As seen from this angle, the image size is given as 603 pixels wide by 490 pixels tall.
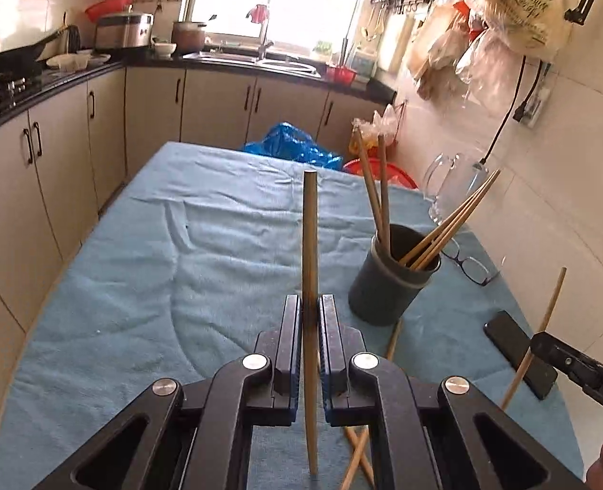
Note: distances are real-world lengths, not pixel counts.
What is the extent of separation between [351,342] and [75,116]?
132.0 cm

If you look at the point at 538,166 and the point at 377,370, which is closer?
the point at 377,370

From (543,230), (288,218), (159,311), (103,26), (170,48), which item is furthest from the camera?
(170,48)

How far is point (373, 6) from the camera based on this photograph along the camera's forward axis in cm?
137.0

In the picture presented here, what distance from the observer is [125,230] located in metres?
0.351

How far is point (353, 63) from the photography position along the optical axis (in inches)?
61.52

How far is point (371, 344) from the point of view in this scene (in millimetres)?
321

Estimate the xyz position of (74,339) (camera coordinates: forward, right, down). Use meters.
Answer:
(0.219, -0.228, 0.099)

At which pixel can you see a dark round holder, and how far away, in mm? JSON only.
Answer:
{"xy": [390, 287], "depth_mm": 300}

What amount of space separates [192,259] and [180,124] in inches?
51.73

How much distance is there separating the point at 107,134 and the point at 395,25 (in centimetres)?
167.3

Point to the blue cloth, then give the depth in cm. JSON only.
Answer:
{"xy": [169, 267], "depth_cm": 33.0}

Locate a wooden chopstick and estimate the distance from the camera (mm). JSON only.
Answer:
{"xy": [308, 234], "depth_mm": 119}

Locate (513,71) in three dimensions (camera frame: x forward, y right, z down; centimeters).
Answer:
(52.9, 56.8, -45.7)

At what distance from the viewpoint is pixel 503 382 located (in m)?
0.298

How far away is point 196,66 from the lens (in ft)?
3.887

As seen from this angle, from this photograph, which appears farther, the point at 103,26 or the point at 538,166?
the point at 103,26

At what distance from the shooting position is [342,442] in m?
0.223

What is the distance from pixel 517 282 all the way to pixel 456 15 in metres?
0.862

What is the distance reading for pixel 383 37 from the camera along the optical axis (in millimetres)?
1420
